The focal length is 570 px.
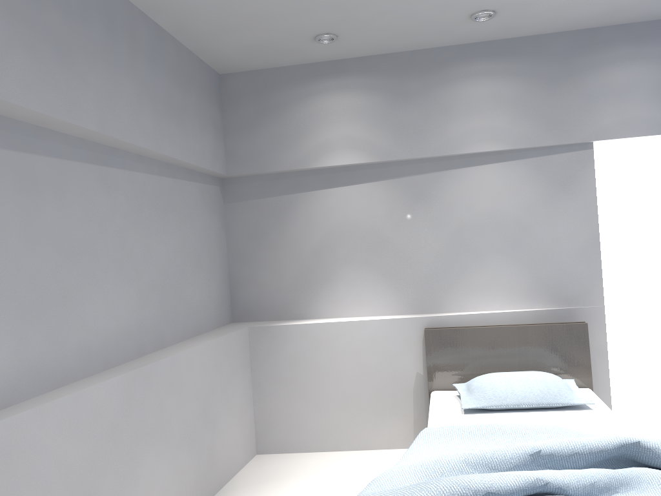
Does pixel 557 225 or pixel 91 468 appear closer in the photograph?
pixel 91 468

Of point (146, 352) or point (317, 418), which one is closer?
point (146, 352)

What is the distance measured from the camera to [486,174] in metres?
3.97

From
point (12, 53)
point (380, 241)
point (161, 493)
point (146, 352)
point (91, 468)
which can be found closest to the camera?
point (12, 53)

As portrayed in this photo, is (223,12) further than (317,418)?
No

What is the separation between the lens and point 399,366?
394cm

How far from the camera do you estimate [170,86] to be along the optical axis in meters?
3.36

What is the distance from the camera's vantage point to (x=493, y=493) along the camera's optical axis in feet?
6.28

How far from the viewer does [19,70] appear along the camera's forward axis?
209 centimetres

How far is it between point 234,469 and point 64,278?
183cm

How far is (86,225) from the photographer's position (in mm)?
2663

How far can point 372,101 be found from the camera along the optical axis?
4.04 meters

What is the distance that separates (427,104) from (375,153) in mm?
489

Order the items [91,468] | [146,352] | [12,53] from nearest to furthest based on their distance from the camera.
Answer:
[12,53], [91,468], [146,352]

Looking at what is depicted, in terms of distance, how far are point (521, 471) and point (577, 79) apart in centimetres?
282

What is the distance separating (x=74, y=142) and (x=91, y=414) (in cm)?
121

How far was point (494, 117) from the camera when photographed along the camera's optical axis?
3.91m

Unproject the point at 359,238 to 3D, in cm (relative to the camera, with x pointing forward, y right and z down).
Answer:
(415, 21, -7)

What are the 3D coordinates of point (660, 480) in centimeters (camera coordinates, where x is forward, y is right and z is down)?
(205, 118, 84)

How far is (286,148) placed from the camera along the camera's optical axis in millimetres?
4149

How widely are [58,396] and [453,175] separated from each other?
2838mm

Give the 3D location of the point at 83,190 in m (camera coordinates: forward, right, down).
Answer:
(2.66, -1.15, -0.27)

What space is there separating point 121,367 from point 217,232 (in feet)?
5.19
